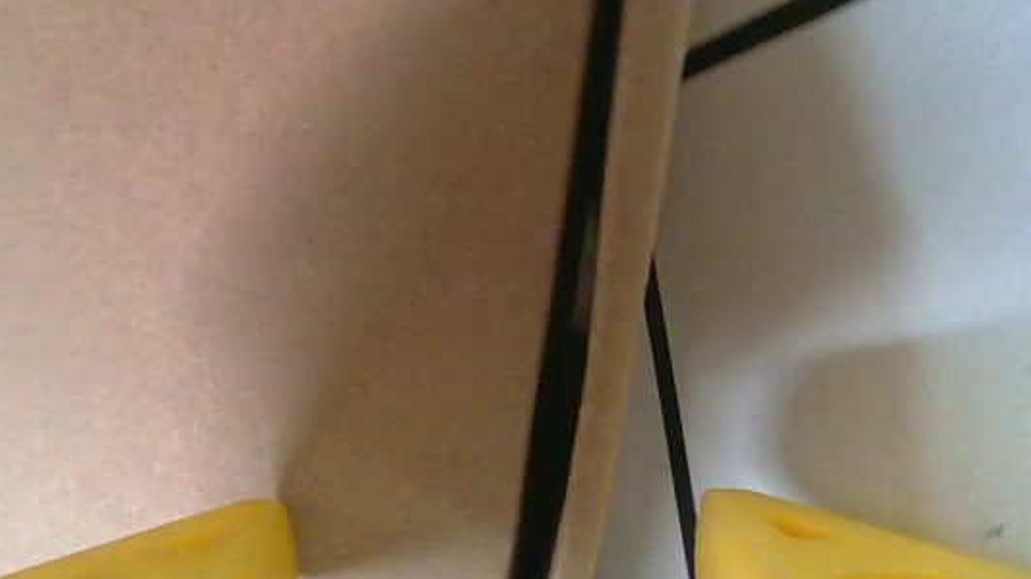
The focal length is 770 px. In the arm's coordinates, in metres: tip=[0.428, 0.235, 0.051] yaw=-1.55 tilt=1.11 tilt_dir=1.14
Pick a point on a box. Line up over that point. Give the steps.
Box: at (204, 128)
Where the gripper would land: (590, 508)
Offset right in the picture ≈ -0.012 m
Offset up in the picture ≈ 0.049 m
Picture right, in the arm's axes = (cos(yaw), sin(yaw)) = (cos(-1.55), sin(-1.55)) = (0.021, -1.000)
Picture up, in the arm's axes = (-sin(yaw), cos(yaw)) = (1.000, 0.021)
Move = offset right × picture right + offset up × picture up = -0.012 × (0.021, -1.000) + 0.049 × (1.000, 0.021) = (0.049, 0.013) m
Goal = tip + move = (0.428, 0.235) + (0.049, 0.013) = (0.477, 0.248) m
Distance to move = √(0.049² + 0.013²) = 0.051 m
Already lined up (within 0.02 m)? 0.051 ≥ 0.02, so no
